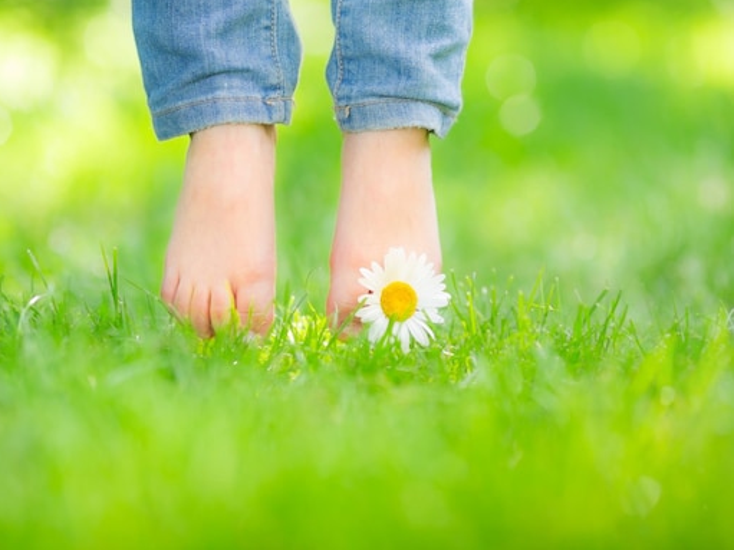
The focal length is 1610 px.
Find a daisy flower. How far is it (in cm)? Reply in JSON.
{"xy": [402, 299], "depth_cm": 93.9}
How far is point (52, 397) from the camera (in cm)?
83.1
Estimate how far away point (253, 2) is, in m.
0.957
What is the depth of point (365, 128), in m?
0.961
